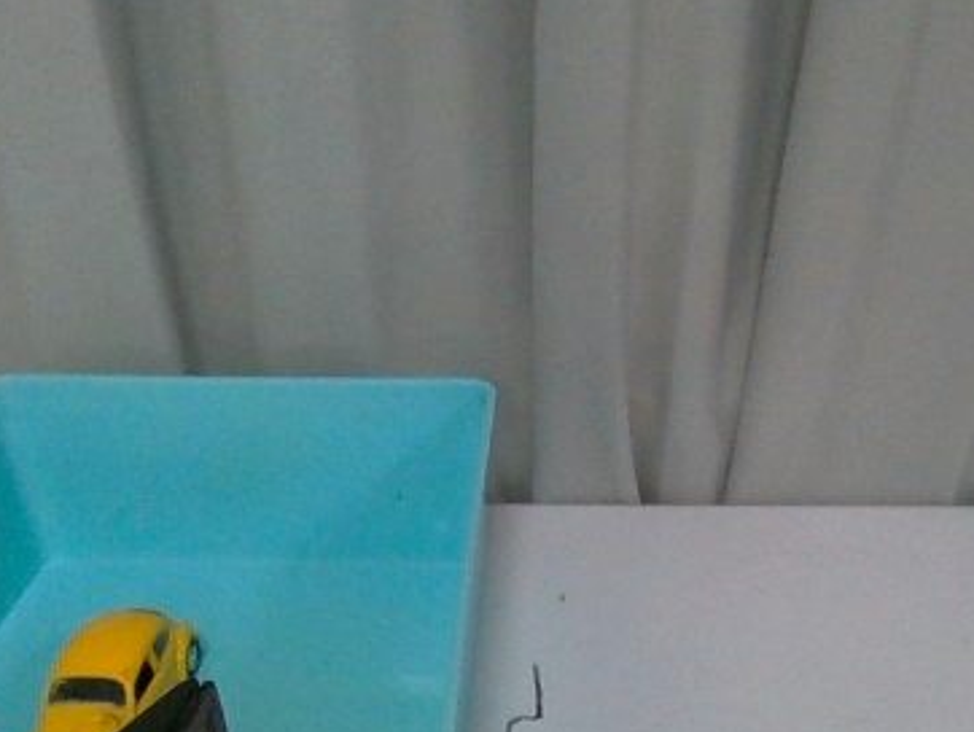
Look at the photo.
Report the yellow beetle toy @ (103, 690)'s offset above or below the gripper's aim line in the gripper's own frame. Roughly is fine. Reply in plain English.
For the arm to point straight at the yellow beetle toy @ (103, 690), its up/down shift in the gripper frame is 8 inches down.
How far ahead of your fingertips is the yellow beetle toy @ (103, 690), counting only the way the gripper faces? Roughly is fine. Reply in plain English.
The fingertips would draw even with the yellow beetle toy @ (103, 690) after a forward move of 9 inches.
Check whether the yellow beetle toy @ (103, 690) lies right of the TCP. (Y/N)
N
